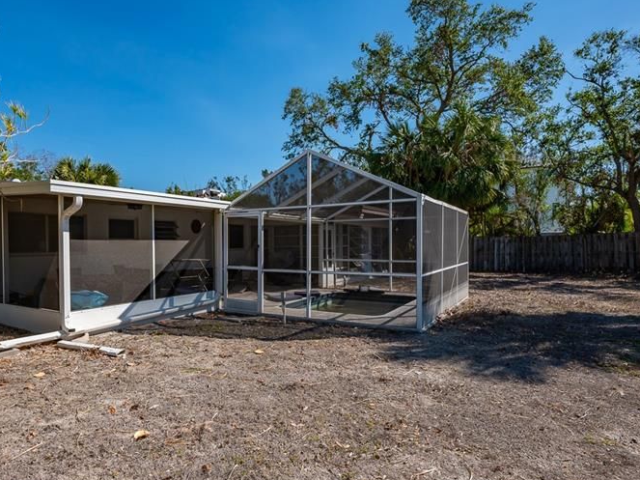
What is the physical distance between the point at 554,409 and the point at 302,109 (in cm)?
1900

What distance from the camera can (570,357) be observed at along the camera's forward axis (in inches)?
240

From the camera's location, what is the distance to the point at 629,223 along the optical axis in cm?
2012

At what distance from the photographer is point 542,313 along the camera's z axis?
9191 millimetres

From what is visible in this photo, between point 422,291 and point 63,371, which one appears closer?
point 63,371

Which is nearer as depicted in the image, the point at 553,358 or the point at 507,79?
the point at 553,358

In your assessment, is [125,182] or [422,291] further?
[125,182]

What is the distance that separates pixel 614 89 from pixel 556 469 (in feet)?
62.9

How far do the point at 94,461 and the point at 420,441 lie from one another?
2373 millimetres

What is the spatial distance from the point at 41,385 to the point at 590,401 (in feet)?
17.7

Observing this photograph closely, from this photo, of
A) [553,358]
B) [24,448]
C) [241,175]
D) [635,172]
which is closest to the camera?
[24,448]

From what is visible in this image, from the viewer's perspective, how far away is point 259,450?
10.8 ft

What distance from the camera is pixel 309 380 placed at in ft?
16.3

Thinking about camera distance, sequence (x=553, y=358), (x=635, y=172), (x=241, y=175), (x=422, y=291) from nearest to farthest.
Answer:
(x=553, y=358), (x=422, y=291), (x=635, y=172), (x=241, y=175)

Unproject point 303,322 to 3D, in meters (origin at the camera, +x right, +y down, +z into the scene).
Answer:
(-0.34, 1.47, 8.23)

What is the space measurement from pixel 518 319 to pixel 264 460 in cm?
668

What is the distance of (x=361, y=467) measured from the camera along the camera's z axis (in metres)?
3.13

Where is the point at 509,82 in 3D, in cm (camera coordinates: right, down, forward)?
(783, -667, 1941)

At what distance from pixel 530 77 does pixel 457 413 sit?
1961 centimetres

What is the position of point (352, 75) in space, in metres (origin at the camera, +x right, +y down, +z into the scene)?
(1.44, -7.66, 20.62)

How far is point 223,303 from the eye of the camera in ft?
30.3

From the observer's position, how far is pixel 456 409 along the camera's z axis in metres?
4.24

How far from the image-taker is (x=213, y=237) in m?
9.28
